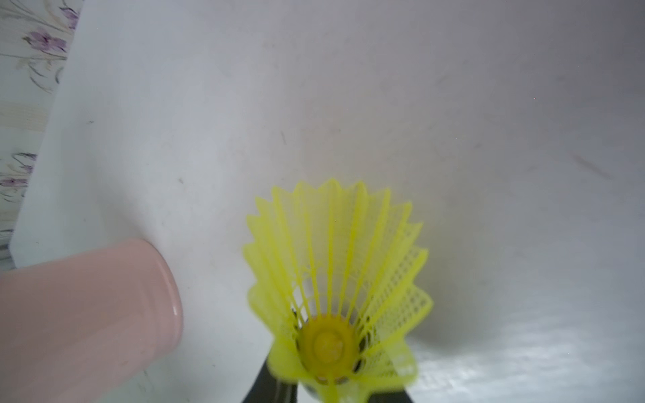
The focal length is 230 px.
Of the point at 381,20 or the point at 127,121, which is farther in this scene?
the point at 127,121

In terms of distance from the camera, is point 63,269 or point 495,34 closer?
point 495,34

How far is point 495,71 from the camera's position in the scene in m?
0.07

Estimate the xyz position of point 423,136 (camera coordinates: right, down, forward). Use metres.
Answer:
(0.035, -0.021, 0.079)

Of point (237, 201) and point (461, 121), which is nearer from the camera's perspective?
point (461, 121)

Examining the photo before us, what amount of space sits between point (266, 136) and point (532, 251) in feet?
0.36

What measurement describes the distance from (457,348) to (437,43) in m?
0.10

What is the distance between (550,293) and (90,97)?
0.30m

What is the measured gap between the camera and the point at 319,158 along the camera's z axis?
0.10 m

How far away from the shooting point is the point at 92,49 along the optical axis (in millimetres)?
169

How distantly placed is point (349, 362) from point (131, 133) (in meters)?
0.19

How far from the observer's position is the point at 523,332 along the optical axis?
0.245 ft

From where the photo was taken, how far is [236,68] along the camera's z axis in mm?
111

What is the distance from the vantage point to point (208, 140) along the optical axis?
0.415 feet

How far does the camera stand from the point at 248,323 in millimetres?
133

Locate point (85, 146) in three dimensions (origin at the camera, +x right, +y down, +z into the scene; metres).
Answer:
(-0.206, -0.044, 0.195)

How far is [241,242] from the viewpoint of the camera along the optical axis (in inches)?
4.95
